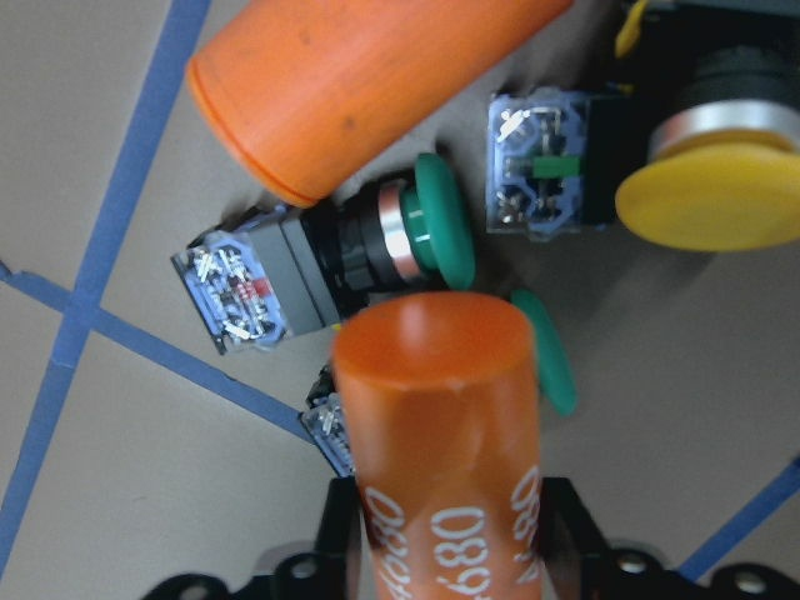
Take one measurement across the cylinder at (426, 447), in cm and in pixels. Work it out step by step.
Actual span ≈ 4.1 cm
Endpoints: (352, 449), (538, 444)
Apparent span = sqrt((538 - 352)^2 + (449 - 444)^2) = 186 px
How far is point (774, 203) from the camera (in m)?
0.107
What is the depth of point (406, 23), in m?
0.118
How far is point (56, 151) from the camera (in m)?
0.181
